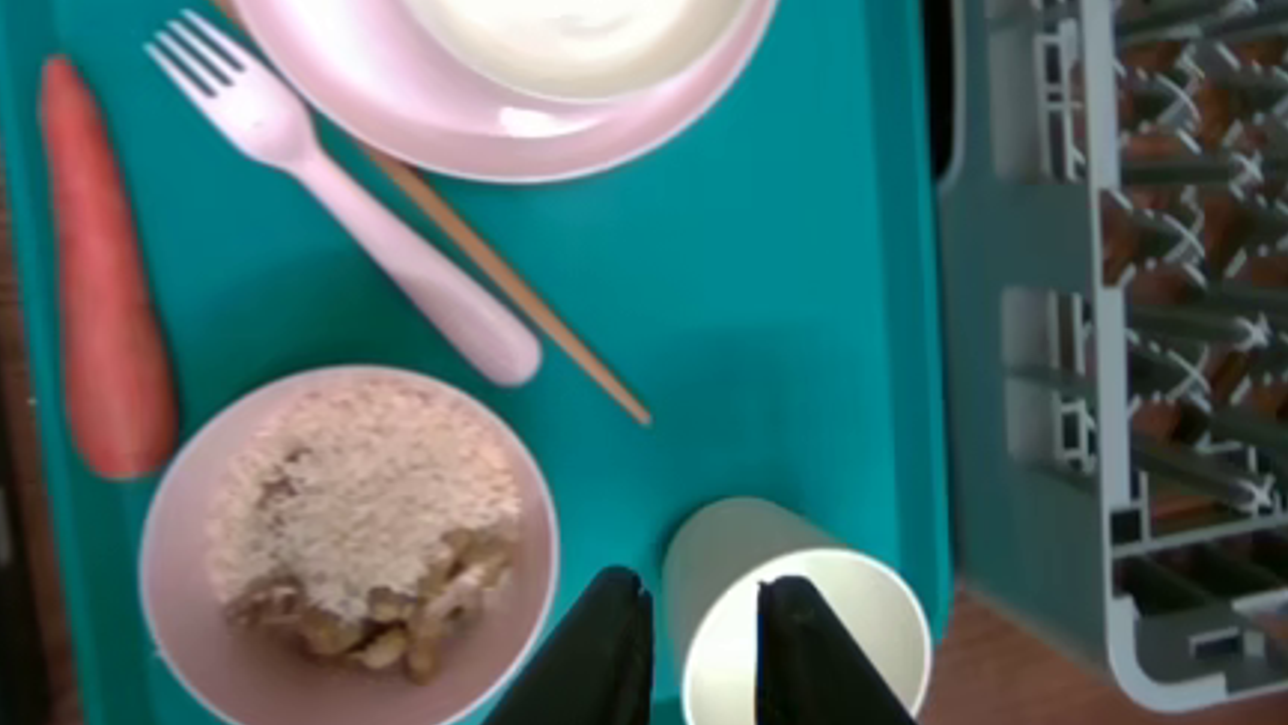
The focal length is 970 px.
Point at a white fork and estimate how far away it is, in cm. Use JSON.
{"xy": [242, 99], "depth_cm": 31.1}
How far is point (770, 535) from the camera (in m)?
0.307
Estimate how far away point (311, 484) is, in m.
0.311
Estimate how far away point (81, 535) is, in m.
0.303
